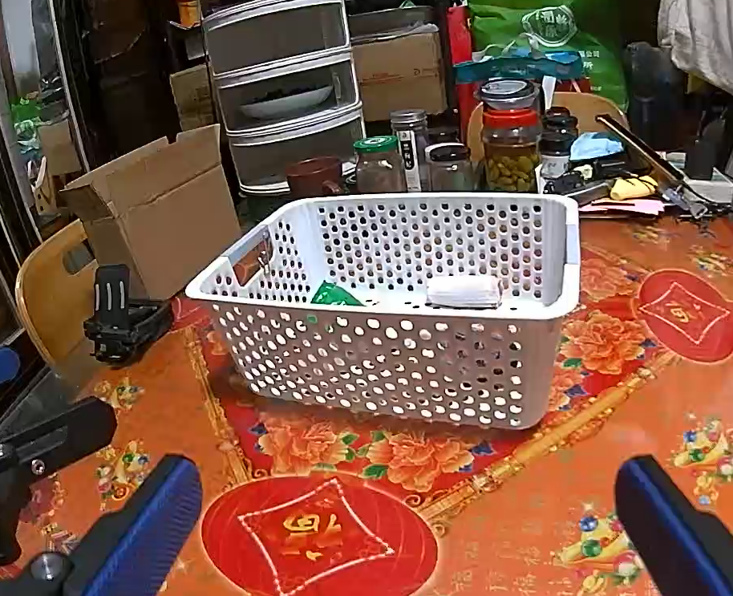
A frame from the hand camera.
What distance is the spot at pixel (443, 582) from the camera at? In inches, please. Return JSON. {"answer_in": 10.5}
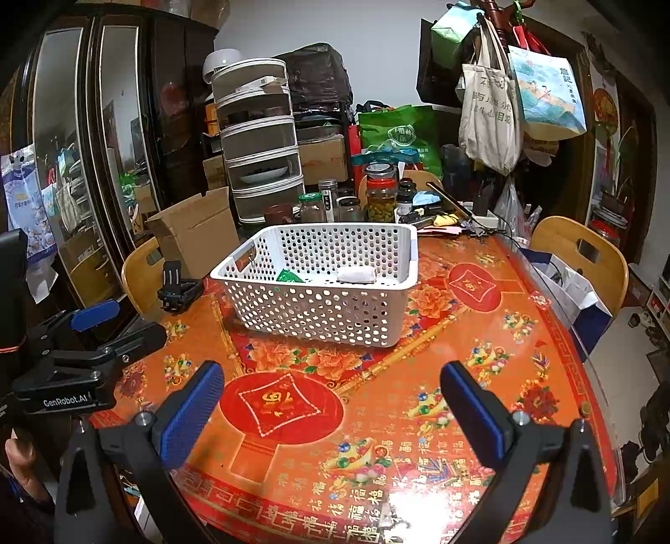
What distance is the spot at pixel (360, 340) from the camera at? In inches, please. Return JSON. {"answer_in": 14.0}
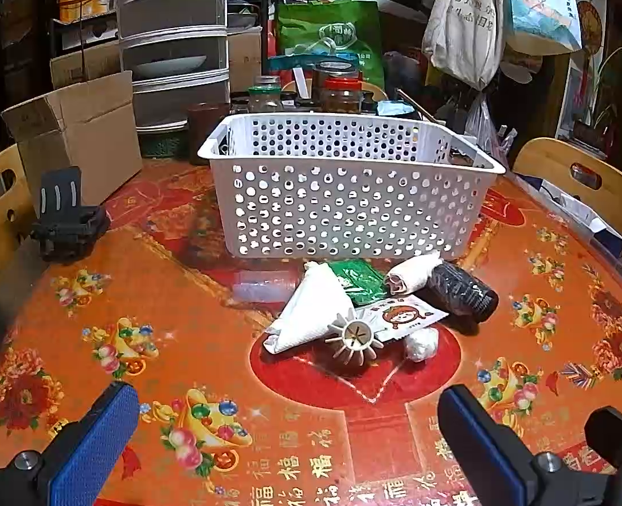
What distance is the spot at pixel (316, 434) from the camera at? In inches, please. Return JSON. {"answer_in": 8.5}
